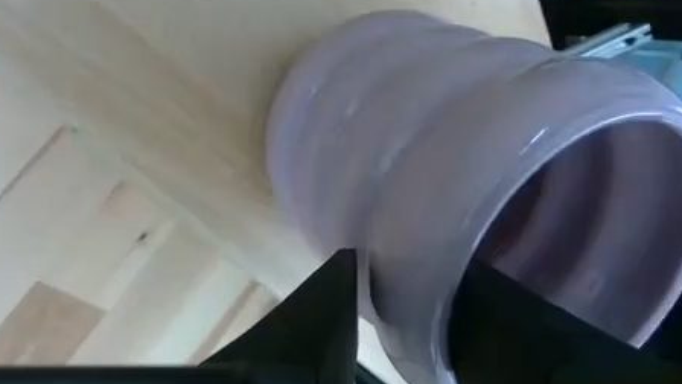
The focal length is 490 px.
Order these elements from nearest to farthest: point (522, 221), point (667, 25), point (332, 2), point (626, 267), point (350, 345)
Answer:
1. point (350, 345)
2. point (626, 267)
3. point (522, 221)
4. point (332, 2)
5. point (667, 25)

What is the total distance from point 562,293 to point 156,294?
0.267m

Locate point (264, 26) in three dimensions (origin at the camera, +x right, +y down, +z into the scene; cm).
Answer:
(-2.5, -5.4, 16.0)

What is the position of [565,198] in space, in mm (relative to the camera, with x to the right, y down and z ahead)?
(65, 2, 140)

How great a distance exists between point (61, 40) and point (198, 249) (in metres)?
0.226

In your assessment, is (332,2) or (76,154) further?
(76,154)

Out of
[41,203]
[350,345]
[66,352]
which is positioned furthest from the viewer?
[66,352]

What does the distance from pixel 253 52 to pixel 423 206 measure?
95mm

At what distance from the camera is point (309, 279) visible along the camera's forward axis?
0.288 ft

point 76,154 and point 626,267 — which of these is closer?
point 626,267

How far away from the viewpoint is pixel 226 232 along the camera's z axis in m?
0.175

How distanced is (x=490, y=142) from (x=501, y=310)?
2.9 centimetres

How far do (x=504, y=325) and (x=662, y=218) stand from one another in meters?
0.077

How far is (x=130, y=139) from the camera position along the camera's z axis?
145 mm

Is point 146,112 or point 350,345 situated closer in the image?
point 350,345

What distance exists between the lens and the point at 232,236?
0.178 meters

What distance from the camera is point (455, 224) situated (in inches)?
3.36

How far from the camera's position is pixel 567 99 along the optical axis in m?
0.086

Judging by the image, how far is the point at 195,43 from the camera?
0.148 m

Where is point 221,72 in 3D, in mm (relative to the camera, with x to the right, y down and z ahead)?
(-38, -38, 156)

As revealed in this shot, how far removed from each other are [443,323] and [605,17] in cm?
46.0

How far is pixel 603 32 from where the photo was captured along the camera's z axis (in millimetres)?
449

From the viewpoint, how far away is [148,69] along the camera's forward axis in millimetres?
142
